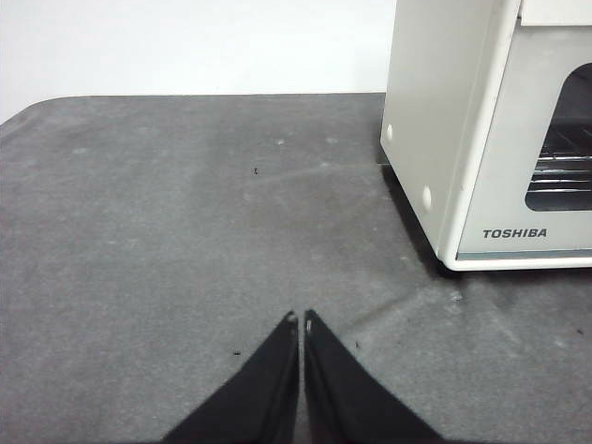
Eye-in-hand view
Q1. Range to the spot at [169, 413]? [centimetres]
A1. About 22.6 cm

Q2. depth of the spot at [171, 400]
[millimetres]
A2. About 232 mm

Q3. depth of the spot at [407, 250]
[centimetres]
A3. About 34.2 cm

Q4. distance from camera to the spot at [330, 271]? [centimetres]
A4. About 32.1 cm

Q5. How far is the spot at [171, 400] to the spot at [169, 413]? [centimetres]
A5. About 0.8 cm

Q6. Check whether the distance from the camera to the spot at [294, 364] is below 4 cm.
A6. No

